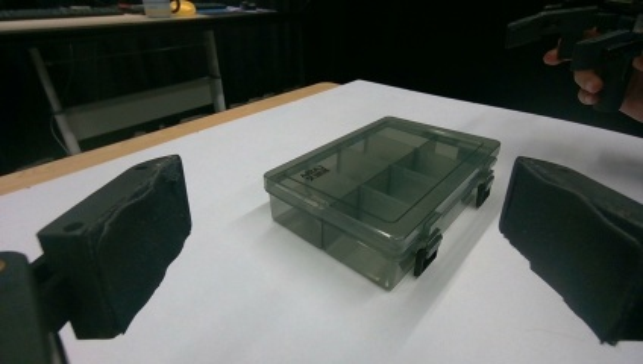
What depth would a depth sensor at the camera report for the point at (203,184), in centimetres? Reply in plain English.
Around 35.4 cm.

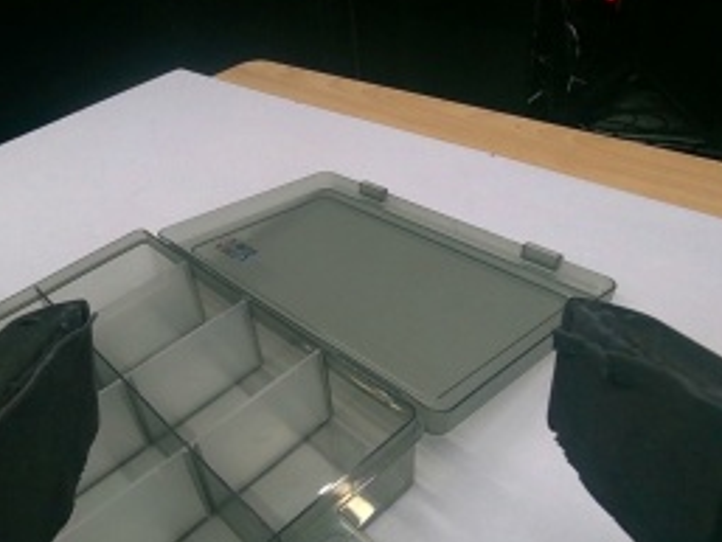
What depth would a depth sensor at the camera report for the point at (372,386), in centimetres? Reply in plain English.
Around 22.5 cm.

